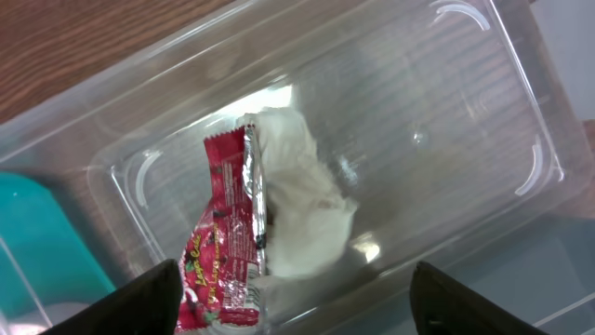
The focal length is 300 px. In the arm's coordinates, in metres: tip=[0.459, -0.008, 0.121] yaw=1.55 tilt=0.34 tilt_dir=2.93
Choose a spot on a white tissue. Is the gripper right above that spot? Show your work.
White tissue: pixel (309, 233)
Where the gripper would land: (286, 213)
Error right in the picture ≈ 0.013 m
Error up in the picture ≈ -0.012 m
Picture right, in the arm's axes = (cos(yaw), sin(yaw)) = (cos(1.55), sin(1.55)) = (0.021, 1.000)
Picture up, in the arm's axes = (-sin(yaw), cos(yaw)) = (-1.000, 0.021)
Move = error right * picture right + error up * picture up = 0.013 * (0.021, 1.000) + (-0.012) * (-1.000, 0.021) = (0.012, 0.013) m
New position = tip + move = (0.459, -0.008) + (0.012, 0.013) = (0.471, 0.005) m
Length of the move = sqrt(0.012^2 + 0.013^2) = 0.018 m
Lined up (within 0.02 m)? 0.018 < 0.02, so yes
